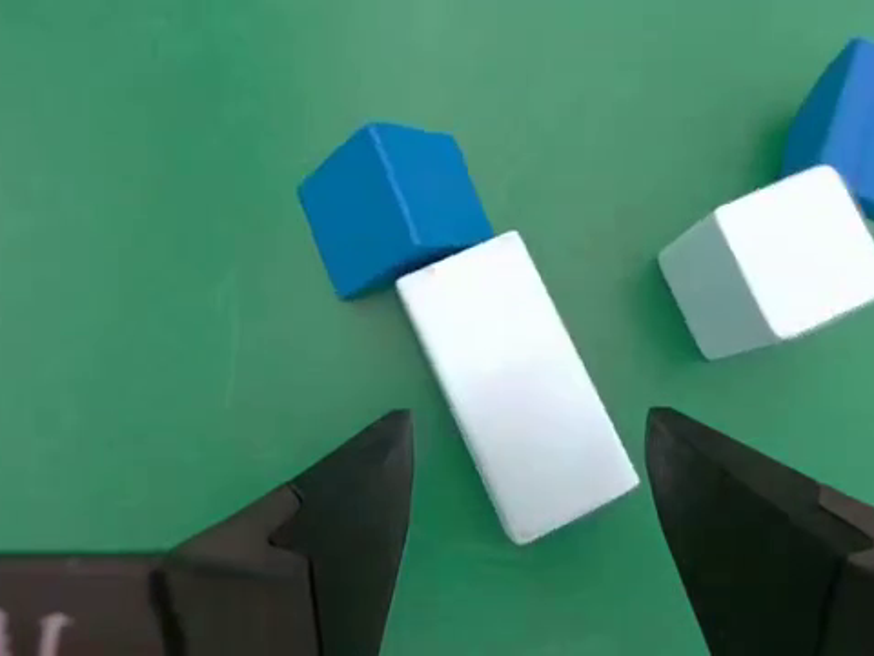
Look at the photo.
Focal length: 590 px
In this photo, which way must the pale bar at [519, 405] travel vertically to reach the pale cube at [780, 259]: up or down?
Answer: up
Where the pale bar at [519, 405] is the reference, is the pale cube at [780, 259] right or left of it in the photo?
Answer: right
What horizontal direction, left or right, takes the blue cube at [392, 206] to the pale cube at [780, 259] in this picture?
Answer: right
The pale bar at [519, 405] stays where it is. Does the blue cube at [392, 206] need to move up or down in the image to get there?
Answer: down
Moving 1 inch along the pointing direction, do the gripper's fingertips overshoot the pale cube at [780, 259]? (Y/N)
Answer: Y
